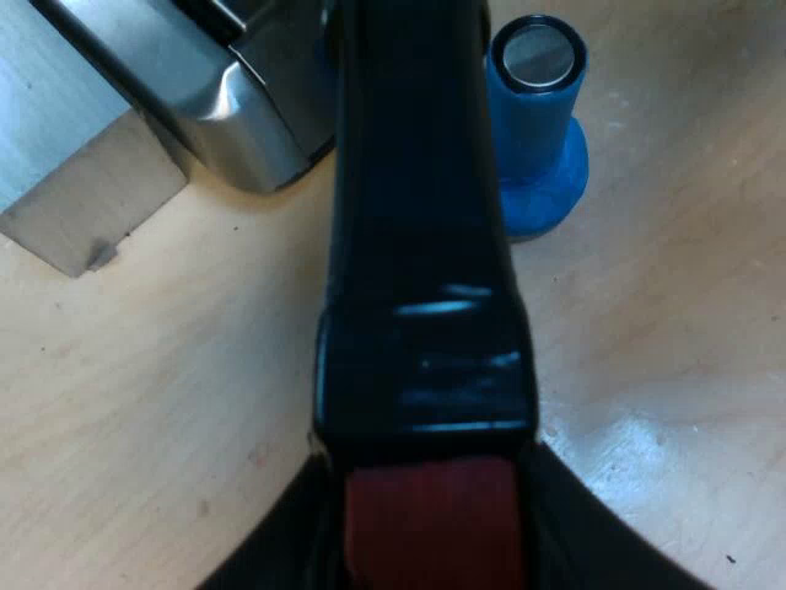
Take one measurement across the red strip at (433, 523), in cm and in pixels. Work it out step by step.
Actual size ≈ 1.9 cm
Endpoints: (345, 523), (520, 523)
Size in the image = 520 - 345 = 175 px
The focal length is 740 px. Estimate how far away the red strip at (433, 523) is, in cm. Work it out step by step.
Distance from the camera = focal length · actual size / size in the image = 740 · 1.9 / 175 = 8.0 cm
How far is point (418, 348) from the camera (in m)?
0.086
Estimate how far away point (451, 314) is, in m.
0.088
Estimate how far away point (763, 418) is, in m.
0.234
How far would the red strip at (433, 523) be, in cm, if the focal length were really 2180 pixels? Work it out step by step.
Distance from the camera = focal length · actual size / size in the image = 2180 · 1.9 / 175 = 23.7 cm
